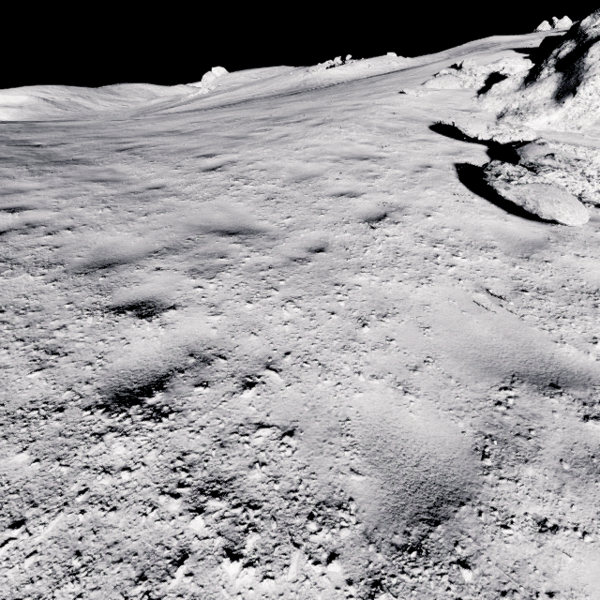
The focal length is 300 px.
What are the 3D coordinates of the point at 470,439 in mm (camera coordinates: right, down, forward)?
(1270, 1039, 2238)

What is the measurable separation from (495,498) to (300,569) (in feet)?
4.33

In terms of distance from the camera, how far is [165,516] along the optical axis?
1779 millimetres

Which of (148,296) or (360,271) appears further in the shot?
(360,271)

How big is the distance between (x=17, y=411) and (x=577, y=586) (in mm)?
3747

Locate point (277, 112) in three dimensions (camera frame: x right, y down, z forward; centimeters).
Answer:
(-89, -723, 1159)

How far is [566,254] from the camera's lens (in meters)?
4.38

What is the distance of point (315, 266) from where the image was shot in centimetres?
383

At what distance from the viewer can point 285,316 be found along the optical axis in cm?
310

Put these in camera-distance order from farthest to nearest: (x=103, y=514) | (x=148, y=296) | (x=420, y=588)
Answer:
(x=148, y=296) → (x=103, y=514) → (x=420, y=588)

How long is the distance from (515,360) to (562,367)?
0.43 metres

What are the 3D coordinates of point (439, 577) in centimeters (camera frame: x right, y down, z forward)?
(76, 152, 165)

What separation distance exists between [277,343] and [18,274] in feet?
10.9

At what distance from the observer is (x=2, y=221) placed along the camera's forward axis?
4711mm

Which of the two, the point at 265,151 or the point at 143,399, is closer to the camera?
the point at 143,399

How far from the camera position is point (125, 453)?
2025 millimetres

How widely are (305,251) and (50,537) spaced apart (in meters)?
3.49

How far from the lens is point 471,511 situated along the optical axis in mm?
1889

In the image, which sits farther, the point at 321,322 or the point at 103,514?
the point at 321,322

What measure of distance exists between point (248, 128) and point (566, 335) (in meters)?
10.1

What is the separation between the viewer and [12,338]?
276cm

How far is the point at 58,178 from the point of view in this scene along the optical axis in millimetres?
6688

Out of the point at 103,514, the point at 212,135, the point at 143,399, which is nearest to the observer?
the point at 103,514
